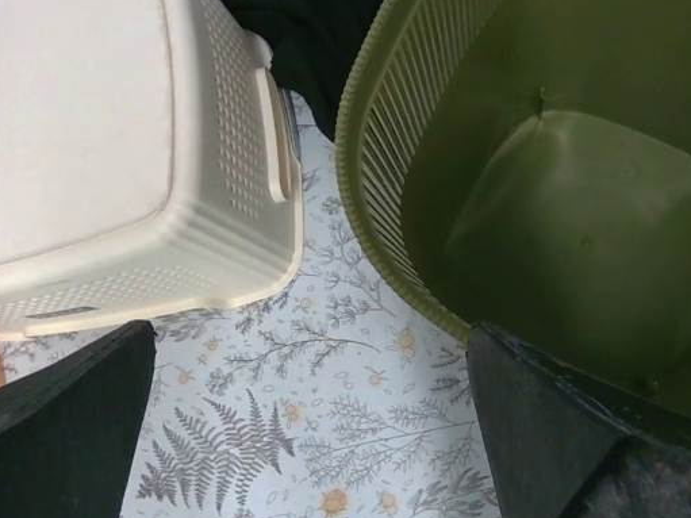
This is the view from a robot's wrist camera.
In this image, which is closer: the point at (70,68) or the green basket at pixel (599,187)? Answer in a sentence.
Checking the point at (70,68) against the green basket at pixel (599,187), the one with less depth is the point at (70,68).
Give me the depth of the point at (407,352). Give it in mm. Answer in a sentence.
From where the picture was taken, the point at (407,352) is about 496 mm away.
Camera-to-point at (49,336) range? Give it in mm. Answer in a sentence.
From the viewpoint of this photo, the point at (49,336) is 564 mm away.
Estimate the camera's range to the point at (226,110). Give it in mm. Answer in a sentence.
The depth of the point at (226,110) is 402 mm.
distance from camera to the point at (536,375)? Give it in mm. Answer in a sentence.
Looking through the camera, the point at (536,375) is about 105 mm away.
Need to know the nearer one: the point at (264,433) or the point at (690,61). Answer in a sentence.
Depth-wise, of the point at (264,433) and the point at (690,61), the nearer is the point at (690,61).
